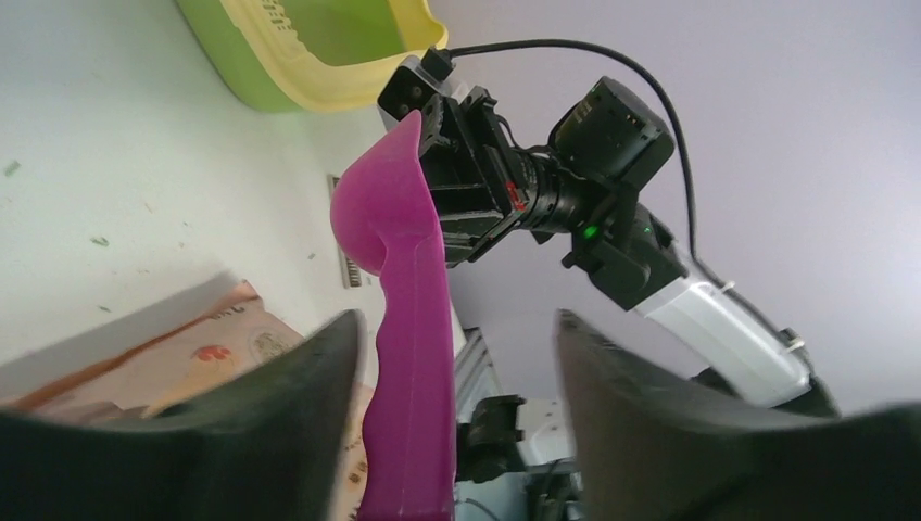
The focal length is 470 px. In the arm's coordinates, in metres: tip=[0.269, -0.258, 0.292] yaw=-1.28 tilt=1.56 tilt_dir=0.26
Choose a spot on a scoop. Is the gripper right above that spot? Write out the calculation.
Scoop: pixel (381, 211)
Going straight down, the gripper lands at: (0, 445)
Gap right in the image ~ -0.014 m, ignoring height (the point only appears right of the landing spot because of the viewpoint)
Gap up in the image ~ 0.047 m
Image right, in the arm's axes = (cos(yaw), sin(yaw)) = (cos(-1.28), sin(-1.28)) = (0.287, -0.958)
Image up, in the arm's axes = (-sin(yaw), cos(yaw)) = (0.958, 0.287)
Move = gap right * image right + gap up * image up = -0.014 * (0.287, -0.958) + 0.047 * (0.958, 0.287) = (0.041, 0.027) m
New position = tip + move = (0.269, -0.258) + (0.041, 0.027) = (0.310, -0.231) m
Distance to move = sqrt(0.041**2 + 0.027**2) = 0.049 m
Lined up (within 0.02 m)? 0.049 >= 0.02, so no
